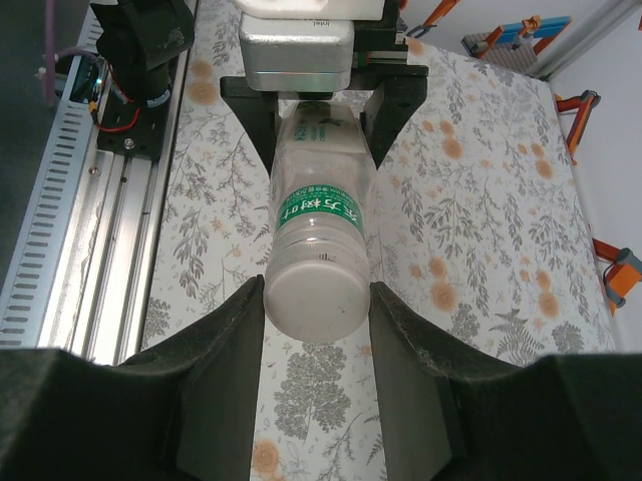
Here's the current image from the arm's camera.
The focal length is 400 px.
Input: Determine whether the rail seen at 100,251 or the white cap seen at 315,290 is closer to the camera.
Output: The white cap.
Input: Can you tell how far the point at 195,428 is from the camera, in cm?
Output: 7 cm.
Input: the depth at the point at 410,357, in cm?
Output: 8 cm.
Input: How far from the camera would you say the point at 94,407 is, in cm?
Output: 4 cm.
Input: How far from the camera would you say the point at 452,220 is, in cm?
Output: 61 cm.
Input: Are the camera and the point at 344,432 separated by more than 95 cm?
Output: No.
